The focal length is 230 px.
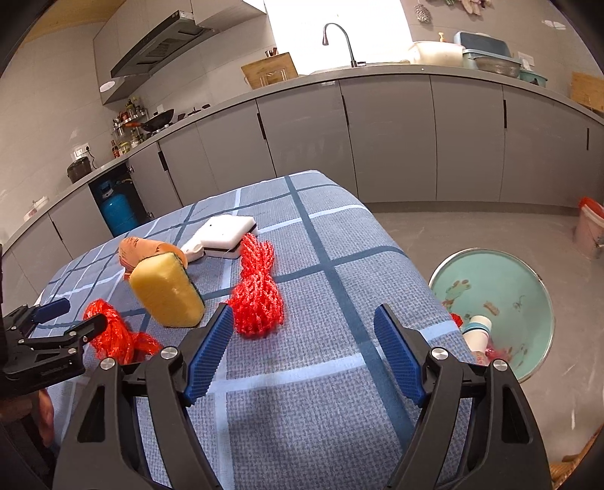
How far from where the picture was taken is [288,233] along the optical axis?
0.953ft

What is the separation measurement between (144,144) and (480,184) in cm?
217.0

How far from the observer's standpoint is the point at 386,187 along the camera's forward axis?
1.122 m

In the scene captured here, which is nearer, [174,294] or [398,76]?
[174,294]

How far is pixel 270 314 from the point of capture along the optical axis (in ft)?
0.545

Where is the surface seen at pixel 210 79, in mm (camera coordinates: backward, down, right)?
(-1427, -1381, -754)

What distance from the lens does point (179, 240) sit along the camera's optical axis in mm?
350

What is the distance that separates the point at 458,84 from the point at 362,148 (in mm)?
606

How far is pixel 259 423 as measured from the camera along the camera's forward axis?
0.362 ft

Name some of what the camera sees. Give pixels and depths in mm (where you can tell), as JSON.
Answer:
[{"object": "teal basin", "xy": [505, 279]}, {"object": "red mesh net", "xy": [256, 294]}, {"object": "paper cup", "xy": [477, 331], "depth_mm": 315}, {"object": "cloth", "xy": [321, 395], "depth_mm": 120}, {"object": "sponge", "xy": [166, 290], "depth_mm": 167}]

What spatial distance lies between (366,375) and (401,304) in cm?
6.3

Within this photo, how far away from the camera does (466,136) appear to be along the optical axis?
0.817m

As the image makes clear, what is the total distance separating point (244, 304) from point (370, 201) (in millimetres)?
1144

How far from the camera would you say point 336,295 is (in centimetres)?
18.9

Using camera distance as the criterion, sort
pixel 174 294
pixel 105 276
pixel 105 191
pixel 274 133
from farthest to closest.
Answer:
pixel 105 191 > pixel 274 133 > pixel 105 276 > pixel 174 294

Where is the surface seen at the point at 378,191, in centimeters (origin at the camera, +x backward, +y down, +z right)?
(-114.4, -29.4, 39.5)

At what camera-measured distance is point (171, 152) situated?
1.301 metres

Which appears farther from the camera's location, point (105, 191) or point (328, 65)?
point (105, 191)
